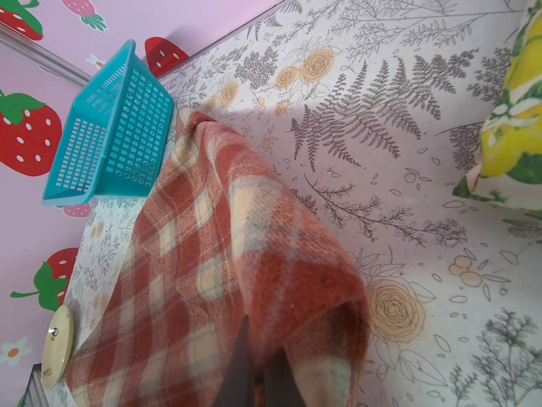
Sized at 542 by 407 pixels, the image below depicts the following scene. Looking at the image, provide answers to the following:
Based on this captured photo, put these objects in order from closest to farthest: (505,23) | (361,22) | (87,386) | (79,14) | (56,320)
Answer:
(505,23)
(361,22)
(87,386)
(79,14)
(56,320)

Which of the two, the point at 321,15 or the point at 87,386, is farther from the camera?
the point at 87,386

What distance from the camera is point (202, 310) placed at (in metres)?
0.263

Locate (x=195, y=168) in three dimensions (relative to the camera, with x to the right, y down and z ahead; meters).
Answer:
(-0.115, -0.051, 0.340)

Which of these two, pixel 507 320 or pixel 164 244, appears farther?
pixel 164 244

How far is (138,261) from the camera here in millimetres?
364

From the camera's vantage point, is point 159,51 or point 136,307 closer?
point 136,307

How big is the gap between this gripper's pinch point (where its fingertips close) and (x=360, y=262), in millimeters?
122

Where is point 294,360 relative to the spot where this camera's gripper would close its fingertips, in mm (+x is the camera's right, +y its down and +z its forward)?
(15, 12, 1)

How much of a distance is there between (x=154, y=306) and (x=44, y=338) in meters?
0.548

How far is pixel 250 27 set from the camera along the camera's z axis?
0.354m

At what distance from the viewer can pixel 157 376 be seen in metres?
0.275

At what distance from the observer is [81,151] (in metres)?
0.548

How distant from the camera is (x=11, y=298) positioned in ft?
1.733

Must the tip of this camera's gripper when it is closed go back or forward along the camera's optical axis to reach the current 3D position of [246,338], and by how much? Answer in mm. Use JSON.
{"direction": "back", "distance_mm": 17}

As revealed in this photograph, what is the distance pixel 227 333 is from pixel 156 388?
0.128m

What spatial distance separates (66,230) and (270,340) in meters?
0.781

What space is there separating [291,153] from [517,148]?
16.9cm

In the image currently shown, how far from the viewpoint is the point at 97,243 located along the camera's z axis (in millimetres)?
514

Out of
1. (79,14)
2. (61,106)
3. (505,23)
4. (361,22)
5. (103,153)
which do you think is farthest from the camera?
(61,106)

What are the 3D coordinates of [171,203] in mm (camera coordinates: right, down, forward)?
(-153, -1, 343)

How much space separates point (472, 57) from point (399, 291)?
0.565 ft

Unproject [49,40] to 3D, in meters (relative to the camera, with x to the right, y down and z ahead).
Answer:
(-0.530, -0.366, 0.509)

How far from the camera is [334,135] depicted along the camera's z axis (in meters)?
0.227

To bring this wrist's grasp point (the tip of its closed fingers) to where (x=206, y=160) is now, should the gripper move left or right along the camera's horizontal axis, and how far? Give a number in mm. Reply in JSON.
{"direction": "left", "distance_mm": 87}

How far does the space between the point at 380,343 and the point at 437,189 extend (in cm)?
11.1

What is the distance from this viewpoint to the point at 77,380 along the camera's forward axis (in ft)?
1.150
